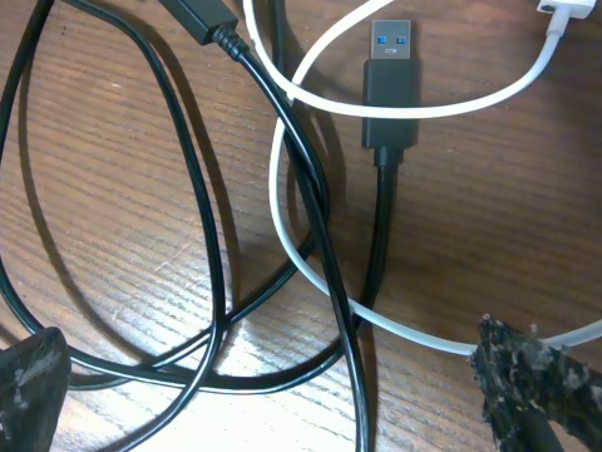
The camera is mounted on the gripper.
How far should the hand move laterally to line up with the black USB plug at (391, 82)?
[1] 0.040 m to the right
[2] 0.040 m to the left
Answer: [1]
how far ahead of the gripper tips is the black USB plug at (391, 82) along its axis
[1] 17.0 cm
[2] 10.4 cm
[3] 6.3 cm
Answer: [3]
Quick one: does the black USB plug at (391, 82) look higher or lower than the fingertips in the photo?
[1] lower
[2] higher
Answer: [2]
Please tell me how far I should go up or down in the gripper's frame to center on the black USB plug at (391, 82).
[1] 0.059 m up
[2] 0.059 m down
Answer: [1]
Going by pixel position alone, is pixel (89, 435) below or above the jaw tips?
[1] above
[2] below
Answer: [2]
